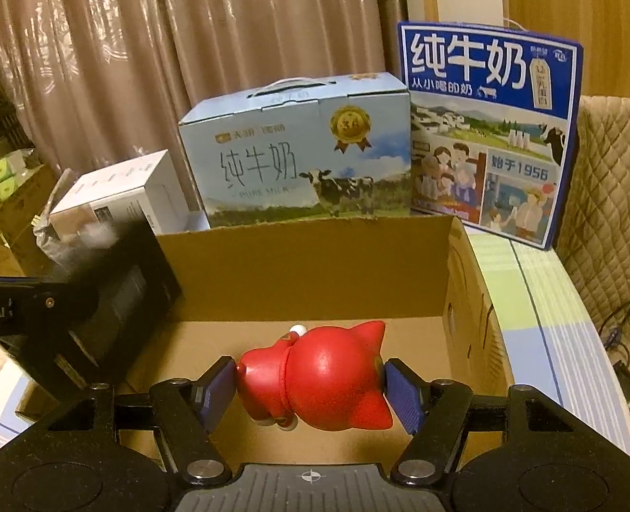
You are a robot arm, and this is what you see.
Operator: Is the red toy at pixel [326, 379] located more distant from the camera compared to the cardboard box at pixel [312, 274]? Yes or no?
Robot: No
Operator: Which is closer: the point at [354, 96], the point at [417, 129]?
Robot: The point at [354, 96]
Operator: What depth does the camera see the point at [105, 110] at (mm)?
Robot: 1269 mm
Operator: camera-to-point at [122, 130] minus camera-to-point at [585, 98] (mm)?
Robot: 930 mm
